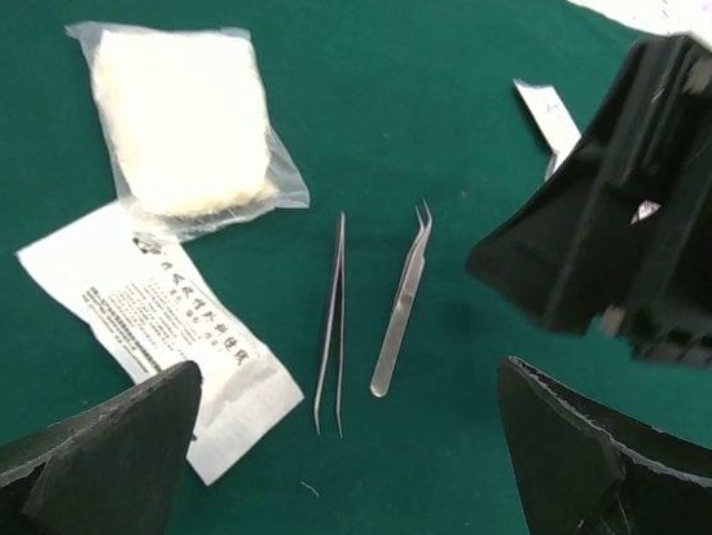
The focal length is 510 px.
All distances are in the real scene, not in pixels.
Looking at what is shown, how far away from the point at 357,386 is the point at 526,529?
11.7 centimetres

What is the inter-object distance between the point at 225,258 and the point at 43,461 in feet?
0.586

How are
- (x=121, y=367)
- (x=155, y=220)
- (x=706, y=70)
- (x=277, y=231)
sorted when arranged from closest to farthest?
(x=706, y=70), (x=121, y=367), (x=155, y=220), (x=277, y=231)

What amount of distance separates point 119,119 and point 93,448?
0.194 meters

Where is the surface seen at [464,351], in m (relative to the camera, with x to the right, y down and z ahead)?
(0.062, 0.048, 0.285)

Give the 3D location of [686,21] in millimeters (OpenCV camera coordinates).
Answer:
(399, -297, 595)

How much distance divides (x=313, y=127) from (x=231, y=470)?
19.7 cm

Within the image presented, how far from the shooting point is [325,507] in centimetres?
22.4

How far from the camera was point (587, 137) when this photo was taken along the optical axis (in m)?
0.180

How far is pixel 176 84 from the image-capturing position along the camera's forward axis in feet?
0.862

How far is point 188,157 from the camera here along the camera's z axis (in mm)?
249

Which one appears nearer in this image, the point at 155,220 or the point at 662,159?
the point at 662,159

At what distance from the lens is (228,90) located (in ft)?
0.899

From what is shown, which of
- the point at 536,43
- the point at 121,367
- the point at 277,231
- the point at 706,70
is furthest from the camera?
the point at 536,43

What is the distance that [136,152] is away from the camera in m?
0.239

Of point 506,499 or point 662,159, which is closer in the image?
point 662,159

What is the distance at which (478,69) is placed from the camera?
39.3 cm

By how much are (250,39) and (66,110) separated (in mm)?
119

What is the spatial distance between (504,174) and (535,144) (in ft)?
0.164

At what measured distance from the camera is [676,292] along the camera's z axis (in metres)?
0.156

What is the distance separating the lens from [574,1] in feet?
1.638

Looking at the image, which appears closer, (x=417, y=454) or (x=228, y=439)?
(x=228, y=439)

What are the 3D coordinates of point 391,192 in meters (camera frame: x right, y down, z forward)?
(0.022, -0.046, 0.311)
